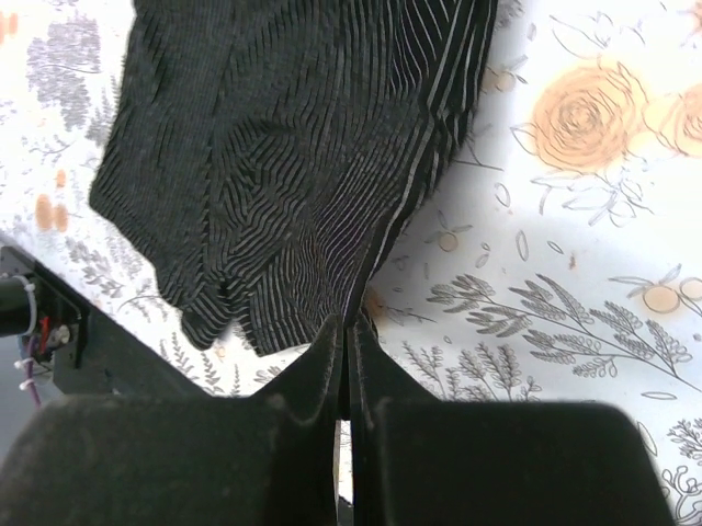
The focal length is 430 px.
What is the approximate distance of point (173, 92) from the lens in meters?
0.302

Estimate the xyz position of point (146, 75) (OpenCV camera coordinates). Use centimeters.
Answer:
(-15.0, -14.2, 31.3)

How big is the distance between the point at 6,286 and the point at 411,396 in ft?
1.696

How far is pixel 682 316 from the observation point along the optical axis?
0.162m

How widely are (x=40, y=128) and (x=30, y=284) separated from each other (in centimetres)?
16.3

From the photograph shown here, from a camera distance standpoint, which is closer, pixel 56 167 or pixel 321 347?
pixel 321 347

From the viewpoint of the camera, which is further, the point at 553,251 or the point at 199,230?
the point at 199,230

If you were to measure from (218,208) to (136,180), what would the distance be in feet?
0.348

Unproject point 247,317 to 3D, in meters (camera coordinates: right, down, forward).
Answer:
(-0.061, 0.029, 0.254)

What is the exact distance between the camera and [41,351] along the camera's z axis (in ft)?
1.544

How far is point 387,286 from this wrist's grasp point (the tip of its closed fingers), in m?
0.085

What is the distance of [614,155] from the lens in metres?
0.169

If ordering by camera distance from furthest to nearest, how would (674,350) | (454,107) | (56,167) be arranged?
(56,167) > (454,107) > (674,350)

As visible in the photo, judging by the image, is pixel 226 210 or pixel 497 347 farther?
pixel 226 210

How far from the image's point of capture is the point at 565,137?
178 millimetres

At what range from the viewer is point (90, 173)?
0.391 m

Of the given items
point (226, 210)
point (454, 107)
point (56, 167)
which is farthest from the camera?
point (56, 167)

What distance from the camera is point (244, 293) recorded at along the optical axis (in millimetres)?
259

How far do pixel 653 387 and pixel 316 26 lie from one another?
231mm

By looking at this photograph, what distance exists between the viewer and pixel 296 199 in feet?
0.800

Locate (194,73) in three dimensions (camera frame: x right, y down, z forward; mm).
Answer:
(-106, -131, 288)

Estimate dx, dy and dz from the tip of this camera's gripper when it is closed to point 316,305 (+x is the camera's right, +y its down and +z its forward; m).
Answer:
(-0.018, 0.001, 0.086)

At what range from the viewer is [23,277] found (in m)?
0.460

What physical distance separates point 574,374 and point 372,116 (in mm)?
151

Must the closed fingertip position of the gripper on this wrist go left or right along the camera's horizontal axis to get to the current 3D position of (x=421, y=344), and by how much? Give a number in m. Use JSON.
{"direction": "right", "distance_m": 0.038}

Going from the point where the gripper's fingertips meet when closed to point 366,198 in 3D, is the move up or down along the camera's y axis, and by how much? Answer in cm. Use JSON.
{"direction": "up", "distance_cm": 5.4}
